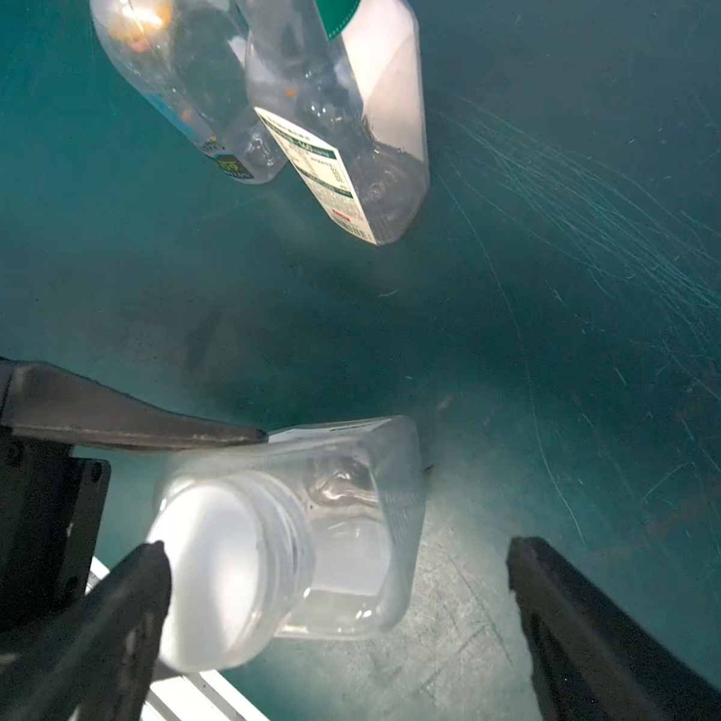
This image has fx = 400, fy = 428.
Question: How much does the wrist need to advance for the fingertips to be even with the slim labelled bottle seen at [173, 43], in inches? Format: JSON
Answer: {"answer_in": 6.6}

Question: Move the end effector until it points at the slim labelled bottle seen at [173, 43] — how far in each direction, sideways and vertical, in inches? Format: JSON Positive means right and down.
Answer: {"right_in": -3.1, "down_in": -4.7}

